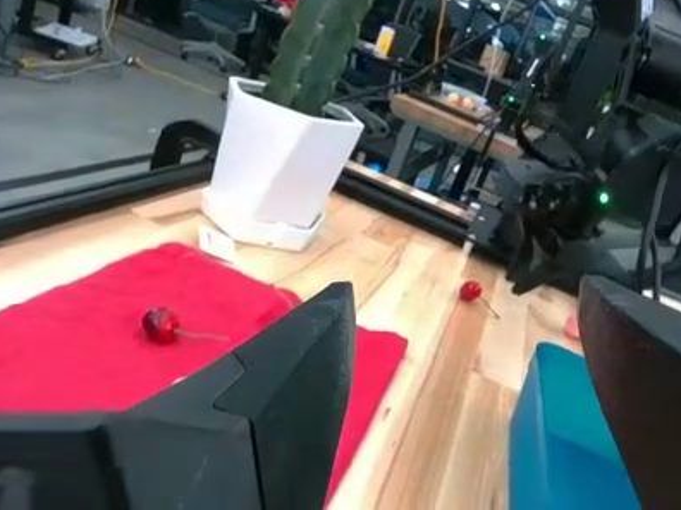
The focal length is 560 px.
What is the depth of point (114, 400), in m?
0.31
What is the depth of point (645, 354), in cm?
8.0
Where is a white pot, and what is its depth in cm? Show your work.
Pixel: (282, 155)
Edge pixels: (218, 152), (331, 186)
Size in pixels = sqrt((331 - 218)^2 + (186 - 152)^2) = 118 px
Actual size ≈ 11.6 cm
Distance from the camera = focal length * actual size / size in pixels = 560 * 11.6 / 118 = 55.1 cm
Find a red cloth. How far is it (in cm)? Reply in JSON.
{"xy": [57, 356], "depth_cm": 32.4}
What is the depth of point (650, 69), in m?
0.45
